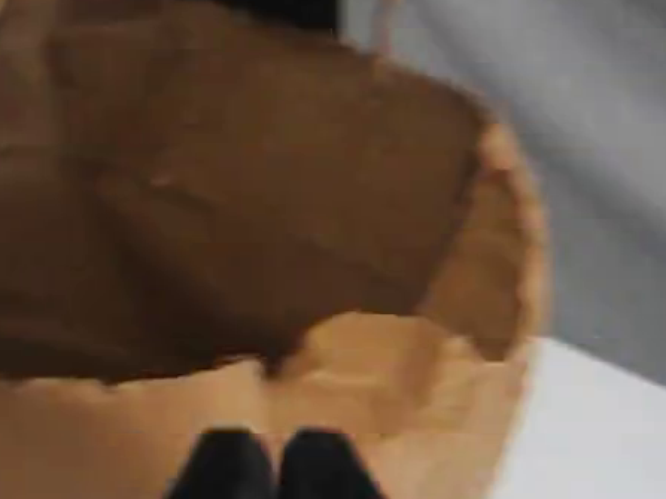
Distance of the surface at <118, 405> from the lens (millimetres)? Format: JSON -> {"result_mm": 252}
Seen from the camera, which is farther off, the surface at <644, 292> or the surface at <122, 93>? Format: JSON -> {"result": "surface at <644, 292>"}
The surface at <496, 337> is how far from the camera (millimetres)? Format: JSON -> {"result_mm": 357}
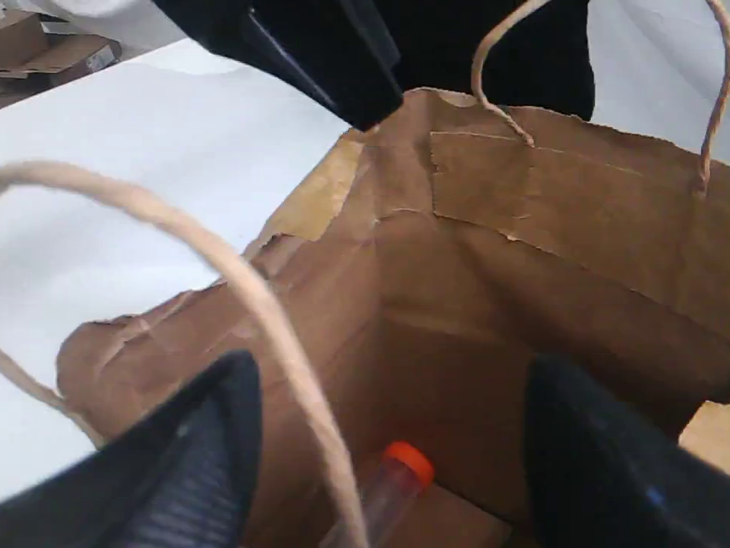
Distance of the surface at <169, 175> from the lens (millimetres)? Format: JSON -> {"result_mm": 776}
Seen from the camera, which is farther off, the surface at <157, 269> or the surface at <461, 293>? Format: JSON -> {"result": "surface at <157, 269>"}
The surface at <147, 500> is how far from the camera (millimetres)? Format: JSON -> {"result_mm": 72}
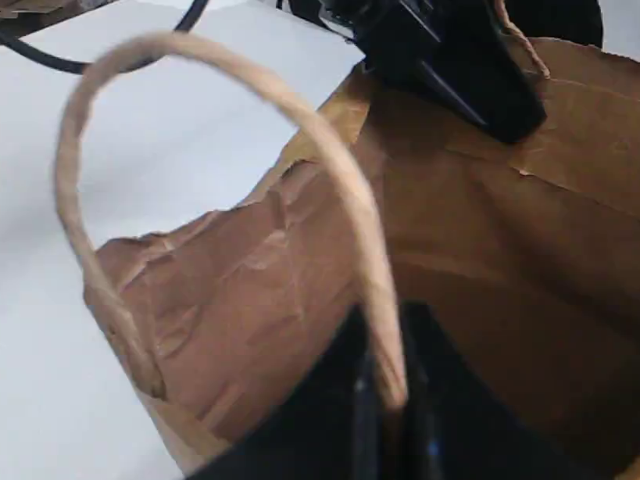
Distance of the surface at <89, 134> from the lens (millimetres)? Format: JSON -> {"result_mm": 776}
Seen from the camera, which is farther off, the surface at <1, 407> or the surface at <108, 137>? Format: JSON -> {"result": "surface at <108, 137>"}
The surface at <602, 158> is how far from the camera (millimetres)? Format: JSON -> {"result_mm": 293}
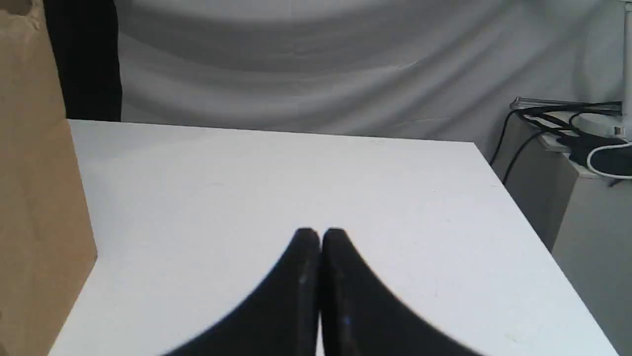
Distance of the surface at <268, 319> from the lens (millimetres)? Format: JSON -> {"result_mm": 72}
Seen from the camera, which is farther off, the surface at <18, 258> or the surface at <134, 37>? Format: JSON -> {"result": "surface at <134, 37>"}
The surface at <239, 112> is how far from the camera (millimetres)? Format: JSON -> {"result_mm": 1261}
